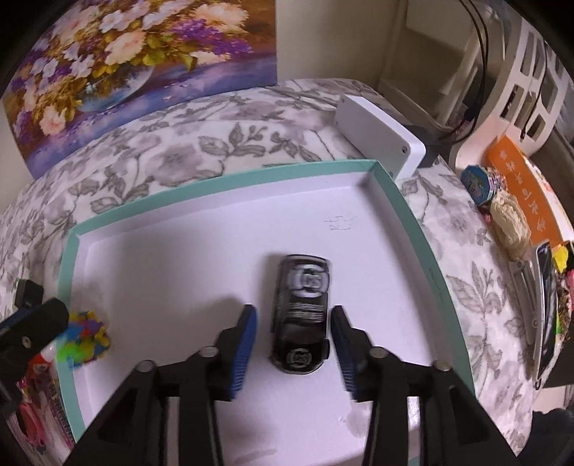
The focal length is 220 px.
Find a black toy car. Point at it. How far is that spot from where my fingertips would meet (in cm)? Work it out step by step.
Where the fingertips would meet: pixel (292, 313), depth: about 12.9 cm
Black toy car: pixel (301, 315), depth: about 11.1 cm
Forward = object depth - fingertip depth = 11.1 - 12.9 = -1.8 cm
Right of the fingertips: about 0.5 cm
Down from the fingertips: about -0.4 cm
Straight-line distance = sqrt(forward^2 + right^2 + down^2) = sqrt((-1.8)^2 + 0.5^2 + (-0.4)^2) = 1.9 cm
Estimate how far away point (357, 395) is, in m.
0.06
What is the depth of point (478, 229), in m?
0.18
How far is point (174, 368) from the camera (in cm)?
7.3
